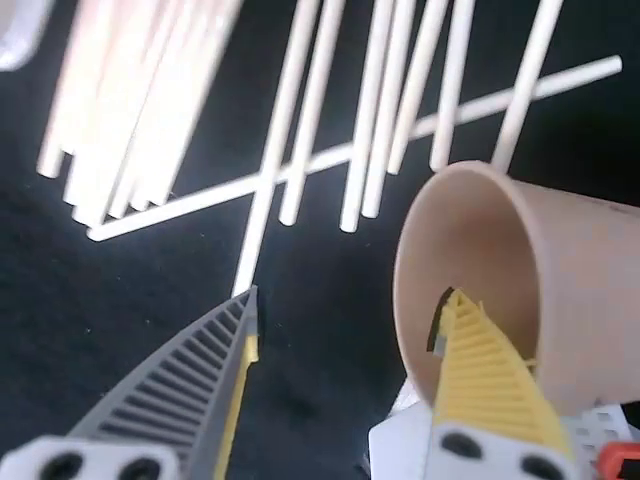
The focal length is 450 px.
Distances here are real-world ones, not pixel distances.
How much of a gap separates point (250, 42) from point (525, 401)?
0.14m

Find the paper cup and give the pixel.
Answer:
(560, 270)

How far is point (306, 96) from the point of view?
158 millimetres

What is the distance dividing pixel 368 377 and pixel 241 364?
0.317ft

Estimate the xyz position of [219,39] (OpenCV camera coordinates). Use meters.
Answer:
(-0.030, -0.066, 0.156)

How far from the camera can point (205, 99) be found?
16.3 centimetres

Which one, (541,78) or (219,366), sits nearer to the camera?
(219,366)

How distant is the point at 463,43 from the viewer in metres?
0.15

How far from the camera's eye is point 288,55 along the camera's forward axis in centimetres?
15.5

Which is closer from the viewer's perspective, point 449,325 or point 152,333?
point 449,325

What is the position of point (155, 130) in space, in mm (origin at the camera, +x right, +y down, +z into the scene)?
(-56, -38, 167)

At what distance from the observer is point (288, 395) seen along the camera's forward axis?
0.657ft

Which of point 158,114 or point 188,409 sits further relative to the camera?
point 158,114

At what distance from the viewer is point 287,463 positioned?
21.1 centimetres

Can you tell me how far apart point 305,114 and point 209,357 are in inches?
3.61

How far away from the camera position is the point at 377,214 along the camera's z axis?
16.8 cm

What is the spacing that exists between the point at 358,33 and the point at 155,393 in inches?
4.99

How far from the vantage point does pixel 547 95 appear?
15.5 cm
